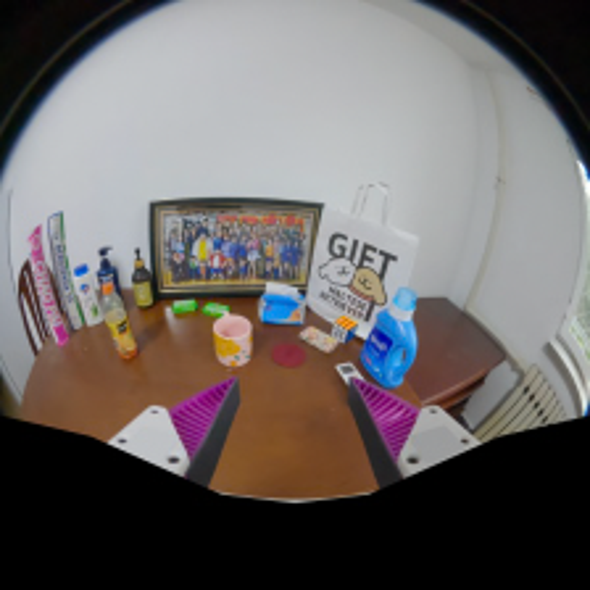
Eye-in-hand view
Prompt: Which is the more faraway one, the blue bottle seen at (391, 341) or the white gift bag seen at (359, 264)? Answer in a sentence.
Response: Between the white gift bag seen at (359, 264) and the blue bottle seen at (391, 341), the one that lies farther from the camera is the white gift bag.

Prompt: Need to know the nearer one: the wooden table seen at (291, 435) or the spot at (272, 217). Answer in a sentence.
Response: For the wooden table seen at (291, 435) versus the spot at (272, 217), closer to the camera is the wooden table seen at (291, 435).

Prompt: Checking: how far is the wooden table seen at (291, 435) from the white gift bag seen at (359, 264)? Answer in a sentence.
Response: The white gift bag seen at (359, 264) lies at a distance from the wooden table seen at (291, 435) of about 0.482 m.

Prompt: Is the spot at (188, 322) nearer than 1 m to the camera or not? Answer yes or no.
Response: Yes

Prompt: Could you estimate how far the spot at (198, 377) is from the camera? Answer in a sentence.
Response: The spot at (198, 377) has a depth from the camera of 0.487 m.

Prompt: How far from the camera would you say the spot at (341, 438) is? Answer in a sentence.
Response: The depth of the spot at (341, 438) is 0.395 m.

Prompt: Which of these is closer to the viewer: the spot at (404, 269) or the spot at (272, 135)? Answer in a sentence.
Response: From the camera's viewpoint, the closer of the spot at (404, 269) and the spot at (272, 135) is the spot at (404, 269).

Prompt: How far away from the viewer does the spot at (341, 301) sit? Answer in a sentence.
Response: The depth of the spot at (341, 301) is 0.717 m.

